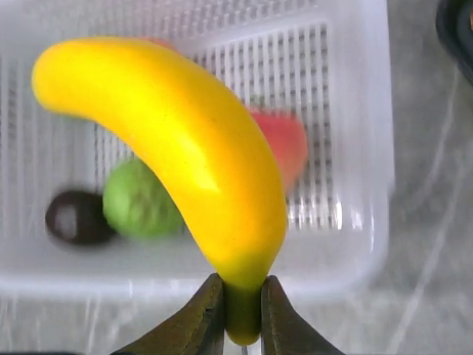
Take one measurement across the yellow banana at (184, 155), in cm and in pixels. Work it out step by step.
Physical size ≈ 9.9 cm
Opposite edges: (90, 39), (272, 263)
Size in the image = sqrt((272 - 90)^2 + (263 - 39)^2) = 289 px
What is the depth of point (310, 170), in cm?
34.5
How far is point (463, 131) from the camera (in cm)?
30.5
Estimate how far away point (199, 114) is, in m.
0.116
